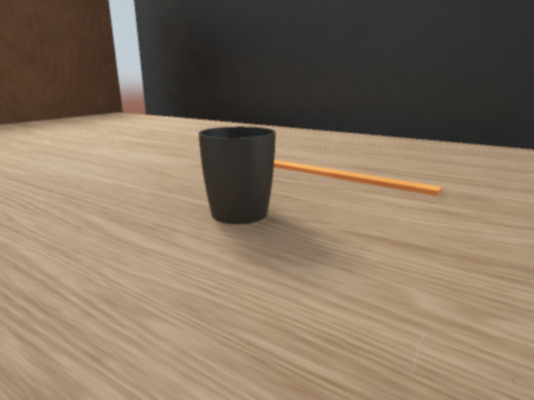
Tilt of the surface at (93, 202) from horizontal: 0 degrees
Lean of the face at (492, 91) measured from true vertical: 0 degrees
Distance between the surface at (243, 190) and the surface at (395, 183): 6 inches
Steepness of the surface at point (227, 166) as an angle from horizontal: 86 degrees
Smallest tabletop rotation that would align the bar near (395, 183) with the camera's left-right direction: 36 degrees
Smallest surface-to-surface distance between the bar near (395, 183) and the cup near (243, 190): 4 inches
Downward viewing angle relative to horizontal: 19 degrees
